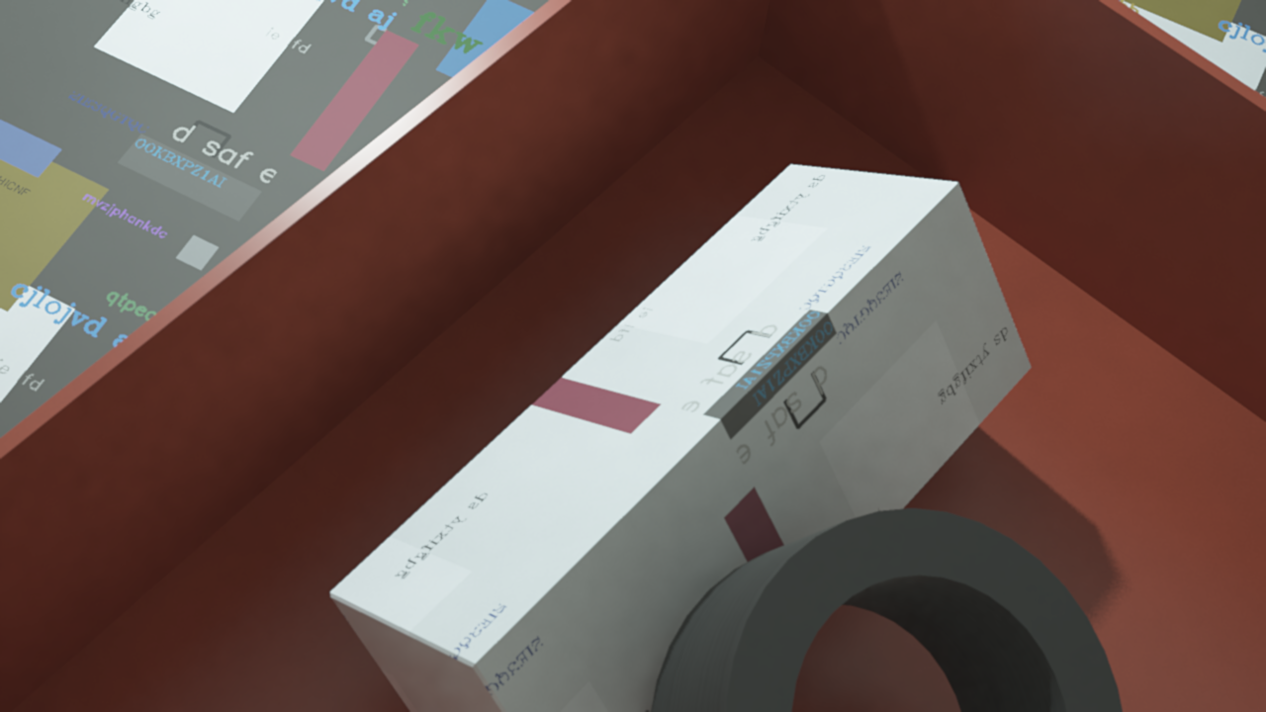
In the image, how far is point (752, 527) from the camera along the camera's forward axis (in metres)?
0.490

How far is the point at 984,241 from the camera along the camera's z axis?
24.75 inches

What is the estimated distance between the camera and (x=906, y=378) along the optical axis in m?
0.520

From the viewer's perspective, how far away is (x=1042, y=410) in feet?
1.958

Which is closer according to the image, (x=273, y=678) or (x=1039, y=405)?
(x=273, y=678)

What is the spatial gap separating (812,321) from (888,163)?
0.535 ft

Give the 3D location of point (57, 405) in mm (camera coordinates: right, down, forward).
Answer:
(-137, 12, 440)

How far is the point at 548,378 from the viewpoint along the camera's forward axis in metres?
0.589

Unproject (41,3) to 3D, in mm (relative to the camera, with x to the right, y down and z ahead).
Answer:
(-209, -124, 653)

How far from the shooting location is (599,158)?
60.6 cm

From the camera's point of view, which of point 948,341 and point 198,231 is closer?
point 948,341

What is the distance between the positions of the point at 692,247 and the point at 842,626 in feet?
0.461

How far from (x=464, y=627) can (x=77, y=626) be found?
13.4 centimetres

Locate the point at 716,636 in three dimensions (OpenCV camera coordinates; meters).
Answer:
(0.020, 0.068, 0.446)

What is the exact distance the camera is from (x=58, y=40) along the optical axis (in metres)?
0.645

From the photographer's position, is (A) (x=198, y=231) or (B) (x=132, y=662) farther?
(A) (x=198, y=231)

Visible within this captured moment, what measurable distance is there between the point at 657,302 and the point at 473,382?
0.255ft

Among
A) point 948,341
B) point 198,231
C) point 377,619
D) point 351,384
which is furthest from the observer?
point 198,231

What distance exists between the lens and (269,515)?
0.557 m

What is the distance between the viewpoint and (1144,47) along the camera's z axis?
1.741ft

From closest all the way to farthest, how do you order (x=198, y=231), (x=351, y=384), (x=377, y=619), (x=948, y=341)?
1. (x=377, y=619)
2. (x=948, y=341)
3. (x=351, y=384)
4. (x=198, y=231)

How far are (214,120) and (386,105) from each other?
0.059 meters

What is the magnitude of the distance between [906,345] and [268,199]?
0.228m
